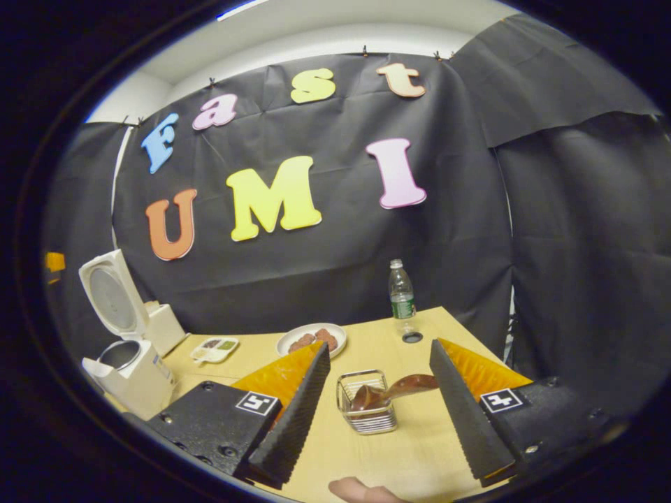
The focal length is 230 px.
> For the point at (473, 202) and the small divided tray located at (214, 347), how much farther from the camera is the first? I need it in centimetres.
The point at (473, 202) sits 11.2 cm further back.
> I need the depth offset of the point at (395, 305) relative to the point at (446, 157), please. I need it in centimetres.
Just about -16.6 cm.
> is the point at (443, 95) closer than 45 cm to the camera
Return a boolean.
False
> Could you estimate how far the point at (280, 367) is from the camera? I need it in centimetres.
The point at (280, 367) sits about 11.0 cm away.
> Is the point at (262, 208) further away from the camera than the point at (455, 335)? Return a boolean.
True
